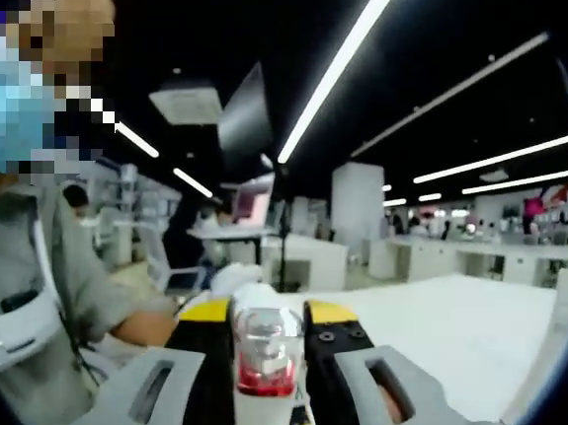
Please estimate how far point (352, 239) lies from point (379, 202). Give it in m.
1.04

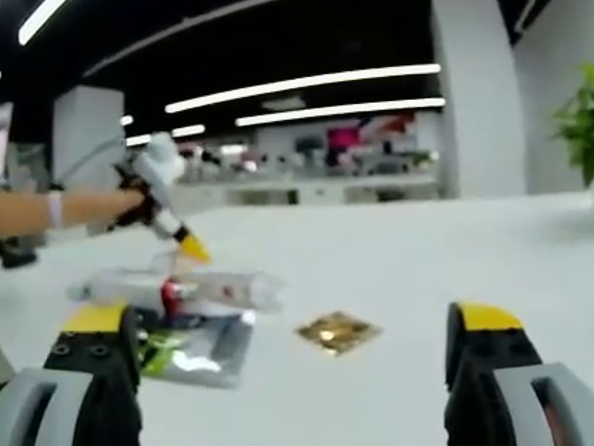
Please estimate how far point (76, 93) lies from point (294, 272). Give it in m.
5.18

